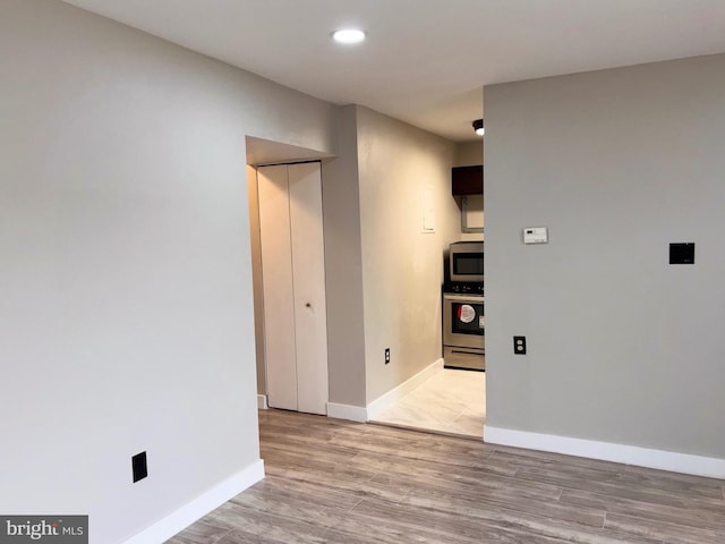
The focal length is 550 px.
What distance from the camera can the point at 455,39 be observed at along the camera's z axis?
2.59m

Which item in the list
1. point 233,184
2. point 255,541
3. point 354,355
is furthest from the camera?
point 354,355

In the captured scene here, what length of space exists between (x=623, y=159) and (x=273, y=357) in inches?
113

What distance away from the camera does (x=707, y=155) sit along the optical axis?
9.90ft

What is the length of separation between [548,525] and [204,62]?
2.83 meters

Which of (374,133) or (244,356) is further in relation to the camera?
(374,133)

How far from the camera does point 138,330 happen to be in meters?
2.43

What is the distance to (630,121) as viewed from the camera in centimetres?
318

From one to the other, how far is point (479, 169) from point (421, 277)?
1352mm

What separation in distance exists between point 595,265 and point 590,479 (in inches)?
48.4

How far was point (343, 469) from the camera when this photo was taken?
3.29 meters

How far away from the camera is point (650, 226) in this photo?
316 centimetres

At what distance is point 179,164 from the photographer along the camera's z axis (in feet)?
8.68

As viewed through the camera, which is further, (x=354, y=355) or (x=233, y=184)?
(x=354, y=355)

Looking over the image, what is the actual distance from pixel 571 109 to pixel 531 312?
1.26 m

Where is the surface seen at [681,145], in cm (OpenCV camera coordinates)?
(179, -71, 307)

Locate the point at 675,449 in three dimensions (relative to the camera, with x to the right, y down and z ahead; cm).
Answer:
(181, 102, 317)

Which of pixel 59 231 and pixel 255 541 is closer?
pixel 59 231

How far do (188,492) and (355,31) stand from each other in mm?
2335

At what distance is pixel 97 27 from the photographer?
2238 mm

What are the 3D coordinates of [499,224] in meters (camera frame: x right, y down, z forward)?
(0.88, -0.30, 3.54)

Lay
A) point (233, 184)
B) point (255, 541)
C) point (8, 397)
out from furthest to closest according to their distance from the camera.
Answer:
point (233, 184)
point (255, 541)
point (8, 397)

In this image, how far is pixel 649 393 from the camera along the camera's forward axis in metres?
3.22
